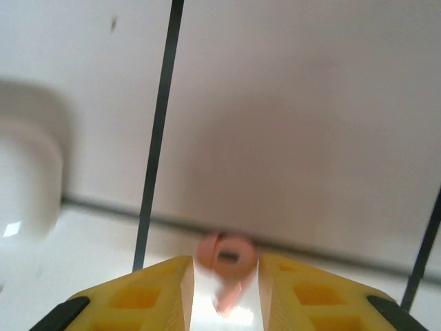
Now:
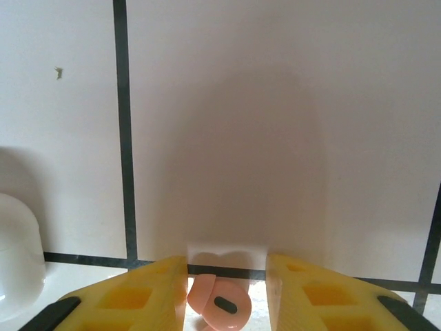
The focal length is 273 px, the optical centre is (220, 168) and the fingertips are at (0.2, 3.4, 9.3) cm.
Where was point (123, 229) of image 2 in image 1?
[142, 188]
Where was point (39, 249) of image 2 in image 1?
[59, 188]
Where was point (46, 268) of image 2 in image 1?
[61, 210]
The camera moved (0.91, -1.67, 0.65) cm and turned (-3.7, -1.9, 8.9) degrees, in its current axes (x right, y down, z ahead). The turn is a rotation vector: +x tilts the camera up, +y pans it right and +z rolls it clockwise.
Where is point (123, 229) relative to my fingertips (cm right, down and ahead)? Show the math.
In image 1: (142, 188)
Lens distortion: small
With the camera's turn undone = (142, 188) rotated by (3.7, 1.9, -8.9) degrees = (155, 181)
Parallax in y = 181 - 229 = -48 px
Pixels from centre = 181 - 168 = 13 px
Depth = (focal length * move down - pixels from centre * move ahead) / parallax = (273 * (-1.67) - 13 * 0.65) / (-48) = (-455.91 - 8.45) / (-48) = -464.36 / (-48) = 9.7 cm
Right of the camera = (x - centre x) * depth / focal length = (123 - 220) * 9.7 / 273 = -3.4 cm
Down from the camera = (y - centre y) * depth / focal length = (229 - 168) * 9.7 / 273 = 2.2 cm
From the fingertips = (right, down, depth) - fingertips = (-3.4, 2.2, 9.7) - (0.2, 3.4, 9.3) = (-3.6, -1.2, 0.4) cm
If I closed now, would that point be between the fingertips? maybe
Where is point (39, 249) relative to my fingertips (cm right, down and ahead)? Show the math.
In image 1: (59, 188)
Lens distortion: small
With the camera's turn undone = (59, 188) rotated by (3.7, 1.9, -8.9) degrees = (75, 194)
Parallax in y = 194 - 249 = -55 px
Pixels from centre = 194 - 168 = 26 px
Depth = (focal length * move down - pixels from centre * move ahead) / parallax = (273 * (-1.67) - 26 * 0.65) / (-55) = (-455.91 - 16.9) / (-55) = -472.81 / (-55) = 8.6 cm
Right of the camera = (x - centre x) * depth / focal length = (39 - 220) * 8.6 / 273 = -5.7 cm
Down from the camera = (y - centre y) * depth / focal length = (249 - 168) * 8.6 / 273 = 2.6 cm
From the fingertips = (right, down, depth) - fingertips = (-5.7, 2.6, 8.6) - (0.2, 3.4, 9.3) = (-5.9, -0.8, -0.7) cm
If I closed now, would that point be between the fingertips? no
